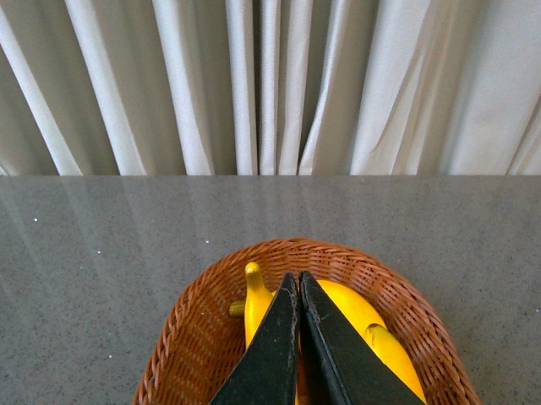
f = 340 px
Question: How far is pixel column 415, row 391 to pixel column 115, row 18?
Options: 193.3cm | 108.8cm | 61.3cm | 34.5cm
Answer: 61.3cm

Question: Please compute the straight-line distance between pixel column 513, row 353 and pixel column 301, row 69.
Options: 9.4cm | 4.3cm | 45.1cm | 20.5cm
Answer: 45.1cm

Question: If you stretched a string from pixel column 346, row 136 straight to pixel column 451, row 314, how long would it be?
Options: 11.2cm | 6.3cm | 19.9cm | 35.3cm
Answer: 35.3cm

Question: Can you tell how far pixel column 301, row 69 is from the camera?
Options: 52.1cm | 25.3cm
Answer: 52.1cm

